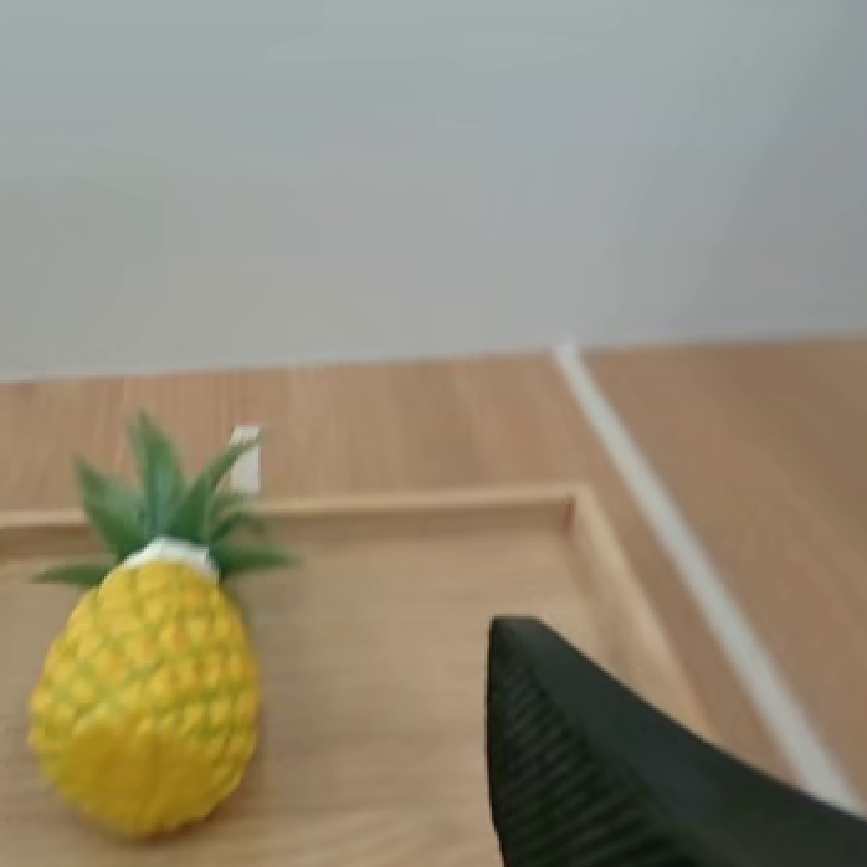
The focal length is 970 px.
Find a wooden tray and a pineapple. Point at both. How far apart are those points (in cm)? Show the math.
Wooden tray: at (354, 855), depth ≈ 24.4 cm
Pineapple: at (142, 706), depth ≈ 22.2 cm
Offset across the image ≈ 6.7 cm
Depth offset = 24.4 − 22.2 = 2.2 cm
Straight-line distance = √(offset across the image² + depth offset²) = √(6.7² + 2.2²) = 7.1 cm
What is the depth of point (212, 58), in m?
0.42
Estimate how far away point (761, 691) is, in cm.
29.6
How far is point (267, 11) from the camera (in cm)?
40.9
